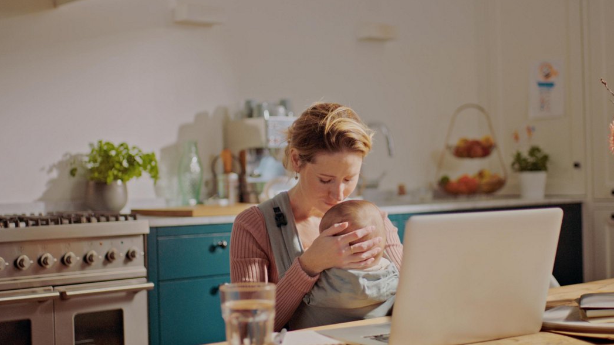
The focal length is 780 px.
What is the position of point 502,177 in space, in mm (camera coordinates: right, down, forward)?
(1227, 31, 4853)

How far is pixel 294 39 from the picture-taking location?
4.18 meters

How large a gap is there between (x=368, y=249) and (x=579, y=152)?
3.10 metres

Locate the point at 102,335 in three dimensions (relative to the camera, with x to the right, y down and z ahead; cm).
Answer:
(-76, 61, 289)

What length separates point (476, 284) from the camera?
4.33 feet

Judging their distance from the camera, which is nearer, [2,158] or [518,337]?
[518,337]

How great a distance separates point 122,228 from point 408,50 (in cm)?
240

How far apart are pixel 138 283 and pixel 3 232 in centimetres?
54

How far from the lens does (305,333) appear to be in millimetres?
1366

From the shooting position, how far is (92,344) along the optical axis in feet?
9.38

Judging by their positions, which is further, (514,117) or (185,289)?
(514,117)

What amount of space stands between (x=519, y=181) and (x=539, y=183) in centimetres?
20

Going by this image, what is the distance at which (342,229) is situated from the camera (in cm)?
168

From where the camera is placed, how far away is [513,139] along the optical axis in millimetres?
4785

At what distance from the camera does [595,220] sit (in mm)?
4366

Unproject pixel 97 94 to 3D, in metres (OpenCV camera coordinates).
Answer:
(-0.95, -0.35, 3.52)

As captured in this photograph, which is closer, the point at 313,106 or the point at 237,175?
the point at 313,106

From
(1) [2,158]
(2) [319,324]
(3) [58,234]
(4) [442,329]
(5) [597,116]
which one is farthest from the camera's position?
(5) [597,116]

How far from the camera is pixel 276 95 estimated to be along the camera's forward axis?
4096mm

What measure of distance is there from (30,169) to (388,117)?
209cm

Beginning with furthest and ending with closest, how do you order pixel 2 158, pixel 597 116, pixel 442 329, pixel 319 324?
pixel 597 116, pixel 2 158, pixel 319 324, pixel 442 329

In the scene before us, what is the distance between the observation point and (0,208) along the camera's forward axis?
10.6 ft

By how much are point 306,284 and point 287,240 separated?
197 millimetres
